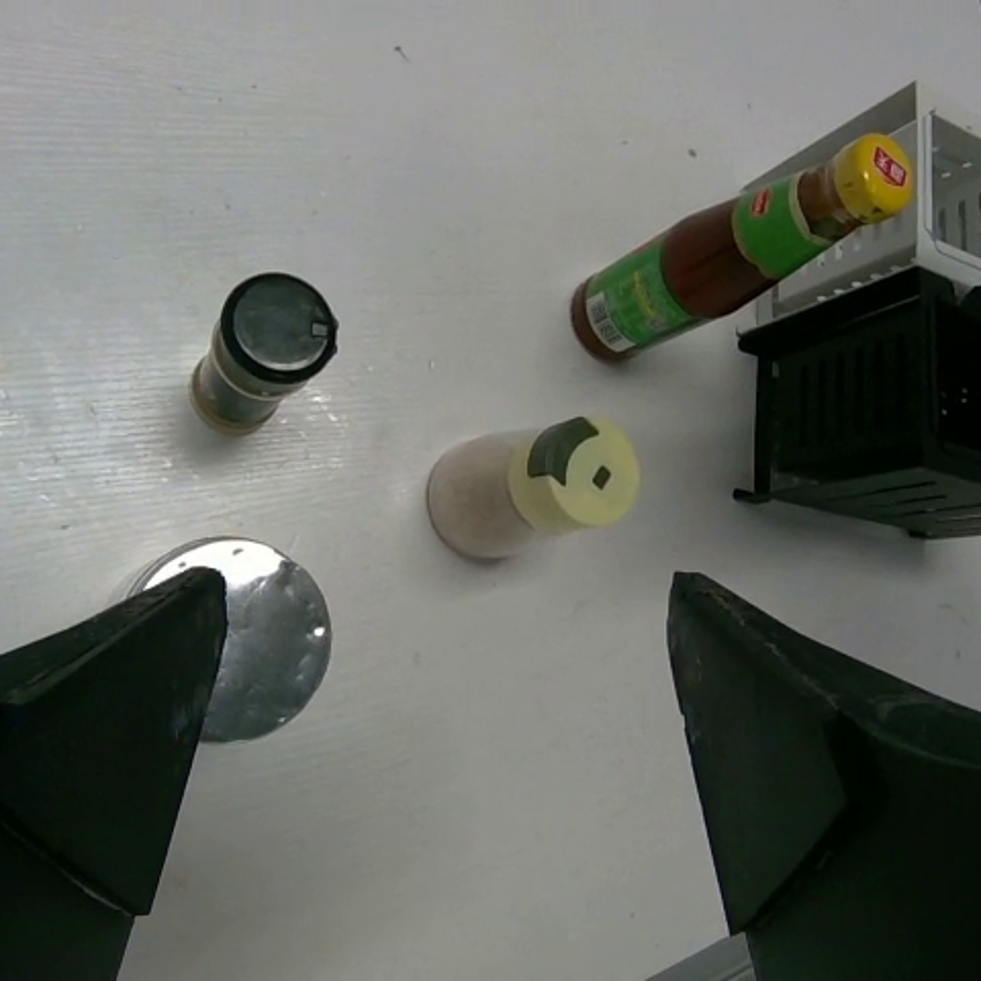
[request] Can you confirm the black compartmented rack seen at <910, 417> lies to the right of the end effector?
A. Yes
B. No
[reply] A.
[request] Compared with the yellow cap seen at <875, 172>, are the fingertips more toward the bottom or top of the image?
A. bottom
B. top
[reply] A.
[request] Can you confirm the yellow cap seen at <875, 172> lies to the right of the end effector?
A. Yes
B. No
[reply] A.
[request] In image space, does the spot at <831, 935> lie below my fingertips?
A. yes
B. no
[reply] A.
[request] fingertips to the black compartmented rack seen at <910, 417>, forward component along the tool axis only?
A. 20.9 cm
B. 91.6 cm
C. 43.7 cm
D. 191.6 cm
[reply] A.
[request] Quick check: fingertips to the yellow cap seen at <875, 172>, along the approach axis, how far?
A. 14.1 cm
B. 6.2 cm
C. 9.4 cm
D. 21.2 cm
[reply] D.
